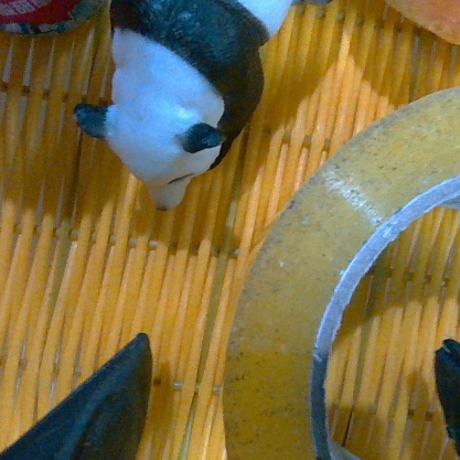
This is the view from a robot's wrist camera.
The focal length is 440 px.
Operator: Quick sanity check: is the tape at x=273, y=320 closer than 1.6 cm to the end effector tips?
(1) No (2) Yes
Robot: (1) No
